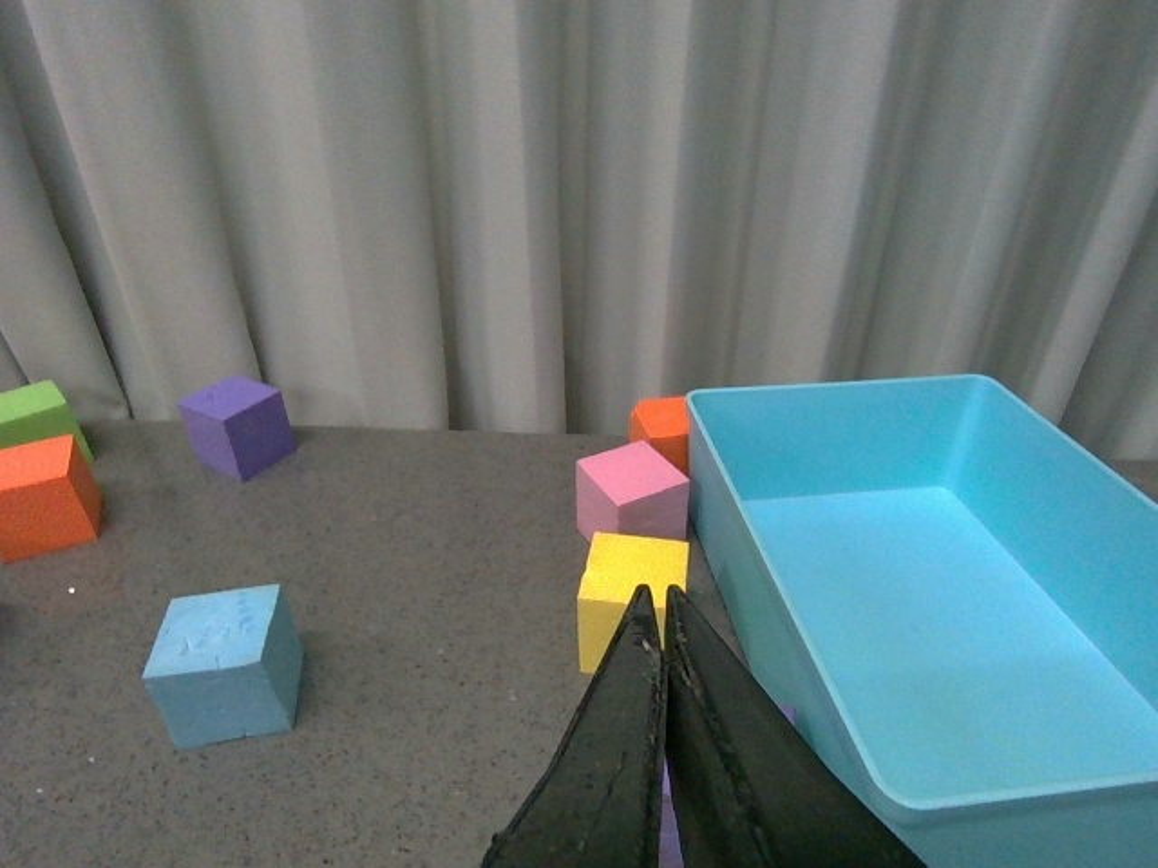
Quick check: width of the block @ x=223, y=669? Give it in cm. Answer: 8.5
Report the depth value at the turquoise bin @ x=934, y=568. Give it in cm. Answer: 50.6
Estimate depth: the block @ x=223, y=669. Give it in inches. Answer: 14.2
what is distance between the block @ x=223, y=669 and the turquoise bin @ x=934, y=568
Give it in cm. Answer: 45.5
